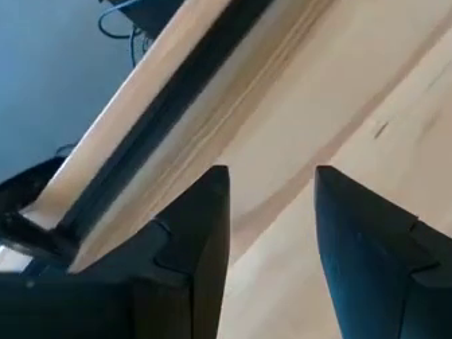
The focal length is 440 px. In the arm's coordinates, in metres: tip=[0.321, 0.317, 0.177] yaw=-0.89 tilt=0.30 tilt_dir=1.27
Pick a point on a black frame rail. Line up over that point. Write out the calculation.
Black frame rail: pixel (206, 42)
Spot straight below the gripper: (300, 113)
Error right in the image ≈ -0.059 m
Error up in the image ≈ 0.046 m
Image right, in the arm's axes = (cos(yaw), sin(yaw)) = (cos(-0.89), sin(-0.89)) = (0.629, -0.777)
Image up, in the arm's axes = (-sin(yaw), cos(yaw)) = (0.777, 0.629)
Move = error right × image right + error up × image up = -0.059 × (0.629, -0.777) + 0.046 × (0.777, 0.629) = (-0.001, 0.075) m
New position = tip + move = (0.321, 0.317) + (-0.001, 0.075) = (0.320, 0.392) m
Distance to move = √((-0.001)² + 0.075²) = 0.075 m
Lined up to begin with (within 0.02 m)? 0.075 ≥ 0.02, so no
